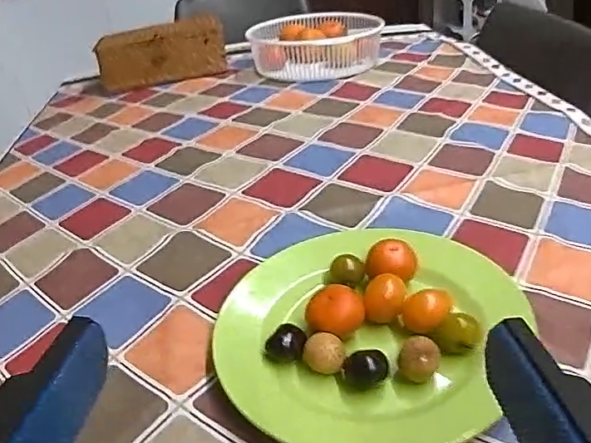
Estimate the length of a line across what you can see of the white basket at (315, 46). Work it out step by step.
Actual span ≈ 24.0 cm
Opposite edges: (250, 52), (381, 41)
Span in pixels = √((381 - 250)² + (52 - 41)²) = 131 px
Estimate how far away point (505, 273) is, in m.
0.397
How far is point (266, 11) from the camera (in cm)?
132.6
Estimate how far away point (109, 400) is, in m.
0.318
